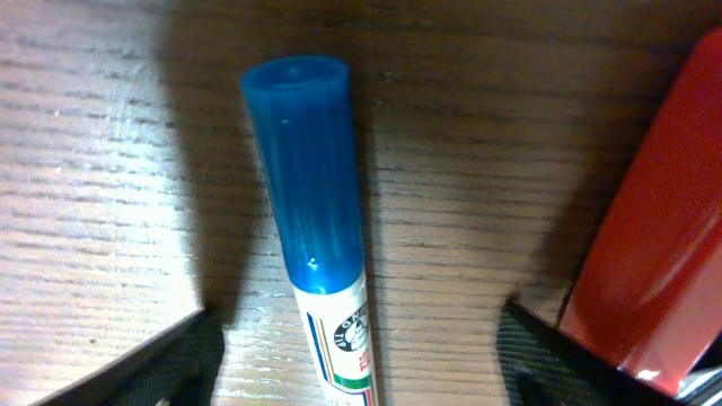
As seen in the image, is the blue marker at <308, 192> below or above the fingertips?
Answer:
Above
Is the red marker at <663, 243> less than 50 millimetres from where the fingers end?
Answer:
No
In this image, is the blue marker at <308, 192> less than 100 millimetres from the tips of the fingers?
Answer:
Yes
